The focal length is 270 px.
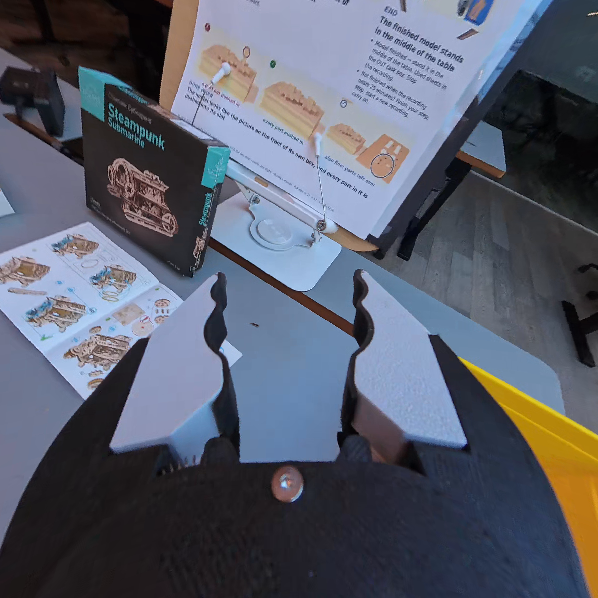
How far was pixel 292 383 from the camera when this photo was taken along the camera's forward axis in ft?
1.093

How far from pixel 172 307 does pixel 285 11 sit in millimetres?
333

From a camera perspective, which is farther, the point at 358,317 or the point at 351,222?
the point at 351,222

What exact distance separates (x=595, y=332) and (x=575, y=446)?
247.4cm

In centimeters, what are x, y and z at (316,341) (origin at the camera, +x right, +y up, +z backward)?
(2.4, -6.0, -37.7)

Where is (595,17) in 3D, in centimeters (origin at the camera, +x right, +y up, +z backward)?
(254.4, 241.5, -236.0)

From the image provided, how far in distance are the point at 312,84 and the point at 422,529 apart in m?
0.337

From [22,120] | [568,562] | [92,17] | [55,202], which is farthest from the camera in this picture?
[92,17]

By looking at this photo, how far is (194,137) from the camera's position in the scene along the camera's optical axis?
27.2 centimetres

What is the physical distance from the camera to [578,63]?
2.565 metres

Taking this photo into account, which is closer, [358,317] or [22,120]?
[358,317]

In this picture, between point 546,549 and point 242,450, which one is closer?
point 546,549

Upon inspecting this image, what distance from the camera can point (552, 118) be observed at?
10.560 ft

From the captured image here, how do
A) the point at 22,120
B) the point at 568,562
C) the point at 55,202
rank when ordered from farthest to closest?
the point at 22,120 → the point at 55,202 → the point at 568,562

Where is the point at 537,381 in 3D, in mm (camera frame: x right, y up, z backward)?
(386, -134, -450)

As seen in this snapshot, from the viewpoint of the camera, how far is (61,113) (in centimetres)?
49.0

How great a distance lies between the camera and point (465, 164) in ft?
4.843

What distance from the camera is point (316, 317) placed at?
15.79 inches

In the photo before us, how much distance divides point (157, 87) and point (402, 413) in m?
2.852

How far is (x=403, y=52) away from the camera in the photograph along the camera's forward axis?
0.771 ft

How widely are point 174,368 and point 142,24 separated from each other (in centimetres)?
276.1

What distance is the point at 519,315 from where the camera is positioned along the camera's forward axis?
5.969ft
